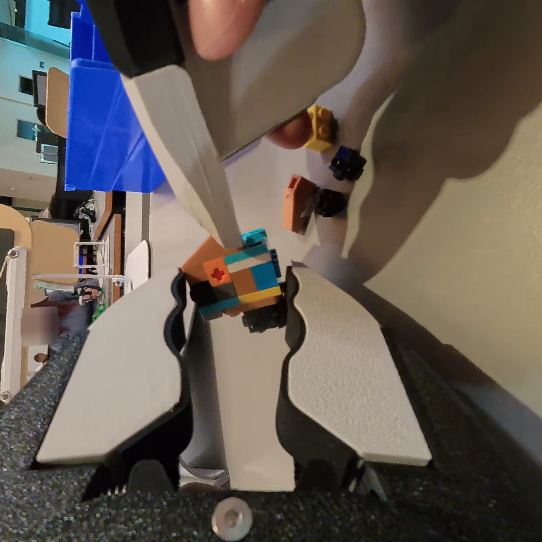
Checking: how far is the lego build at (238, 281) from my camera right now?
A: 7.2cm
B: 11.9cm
B
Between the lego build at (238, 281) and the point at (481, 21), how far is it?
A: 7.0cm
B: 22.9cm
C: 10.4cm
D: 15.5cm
C
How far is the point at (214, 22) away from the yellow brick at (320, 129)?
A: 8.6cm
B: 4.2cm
A
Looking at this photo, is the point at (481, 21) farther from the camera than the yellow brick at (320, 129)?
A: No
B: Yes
A
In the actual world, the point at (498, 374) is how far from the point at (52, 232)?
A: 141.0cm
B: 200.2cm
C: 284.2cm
B
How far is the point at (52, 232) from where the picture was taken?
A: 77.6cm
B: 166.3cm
B
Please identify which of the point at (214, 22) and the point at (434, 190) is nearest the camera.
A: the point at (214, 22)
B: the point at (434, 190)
A
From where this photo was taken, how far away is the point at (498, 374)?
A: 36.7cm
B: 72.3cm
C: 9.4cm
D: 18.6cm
C
